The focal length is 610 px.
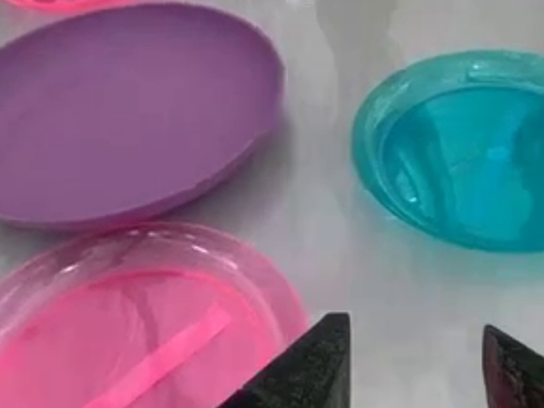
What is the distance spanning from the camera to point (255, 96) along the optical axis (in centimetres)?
36.0

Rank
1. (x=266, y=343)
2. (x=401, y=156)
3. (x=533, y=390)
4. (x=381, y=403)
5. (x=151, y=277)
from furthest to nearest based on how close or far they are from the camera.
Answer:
(x=401, y=156)
(x=151, y=277)
(x=266, y=343)
(x=381, y=403)
(x=533, y=390)

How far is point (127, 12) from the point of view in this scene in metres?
0.422

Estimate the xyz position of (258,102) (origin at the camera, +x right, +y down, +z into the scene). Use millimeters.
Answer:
(-6, -57, 355)

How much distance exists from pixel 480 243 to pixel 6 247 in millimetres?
235

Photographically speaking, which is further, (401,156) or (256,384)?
(401,156)

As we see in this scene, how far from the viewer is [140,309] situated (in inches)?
11.22

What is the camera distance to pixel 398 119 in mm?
341

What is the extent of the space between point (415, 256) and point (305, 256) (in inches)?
2.04

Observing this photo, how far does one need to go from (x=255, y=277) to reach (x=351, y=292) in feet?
0.150

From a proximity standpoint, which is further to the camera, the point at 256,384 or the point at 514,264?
the point at 514,264

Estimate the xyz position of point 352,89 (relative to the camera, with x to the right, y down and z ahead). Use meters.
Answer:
(0.050, -0.070, 0.373)

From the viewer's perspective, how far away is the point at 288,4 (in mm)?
451

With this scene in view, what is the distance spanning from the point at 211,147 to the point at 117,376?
0.450 ft

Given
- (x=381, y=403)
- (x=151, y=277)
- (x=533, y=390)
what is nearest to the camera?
(x=533, y=390)

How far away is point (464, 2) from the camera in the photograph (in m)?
0.422

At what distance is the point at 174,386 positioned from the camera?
0.838ft

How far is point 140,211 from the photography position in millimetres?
297

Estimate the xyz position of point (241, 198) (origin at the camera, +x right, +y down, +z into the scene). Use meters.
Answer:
(-0.015, -0.003, 0.324)

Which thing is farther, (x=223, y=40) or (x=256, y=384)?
(x=223, y=40)

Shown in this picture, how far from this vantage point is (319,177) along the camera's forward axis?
327 mm

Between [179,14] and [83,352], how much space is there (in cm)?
23.4

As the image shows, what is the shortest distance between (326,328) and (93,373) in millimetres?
194
